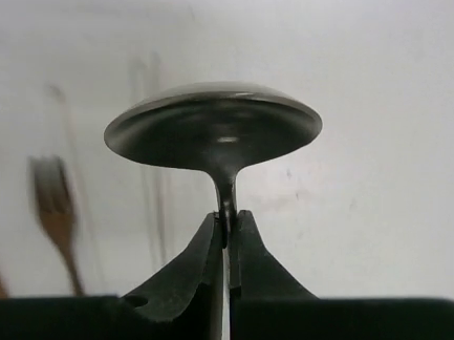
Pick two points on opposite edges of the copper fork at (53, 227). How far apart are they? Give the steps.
True size ≈ 1.9 cm
Endpoints: (43, 229), (73, 224)
Apparent size = √((73 - 43)² + (229 - 224)²) = 30 px
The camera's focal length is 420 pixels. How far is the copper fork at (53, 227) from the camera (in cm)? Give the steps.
Depth = focal length · true size / apparent size = 420 · 1.9 / 30 = 26.6 cm
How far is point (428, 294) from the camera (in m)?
0.365
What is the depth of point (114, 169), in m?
0.271
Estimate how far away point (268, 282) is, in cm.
8.3
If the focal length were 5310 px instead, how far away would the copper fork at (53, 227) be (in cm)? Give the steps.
Depth = focal length · true size / apparent size = 5310 · 1.9 / 30 = 336.3 cm
